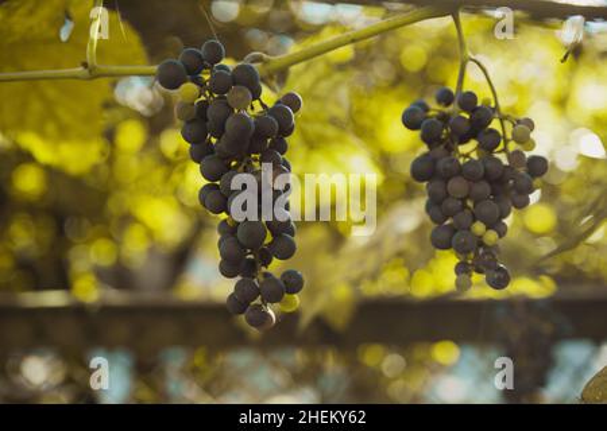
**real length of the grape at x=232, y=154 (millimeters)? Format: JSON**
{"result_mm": 144}

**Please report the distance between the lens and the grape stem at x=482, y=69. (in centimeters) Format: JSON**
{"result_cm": 66.6}

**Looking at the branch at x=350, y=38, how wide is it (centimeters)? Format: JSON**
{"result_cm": 0.6}

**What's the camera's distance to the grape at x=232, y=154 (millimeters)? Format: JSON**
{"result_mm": 591}

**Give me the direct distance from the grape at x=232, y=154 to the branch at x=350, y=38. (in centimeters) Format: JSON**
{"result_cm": 10.1}

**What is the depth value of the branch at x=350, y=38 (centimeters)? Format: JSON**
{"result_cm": 64.1}

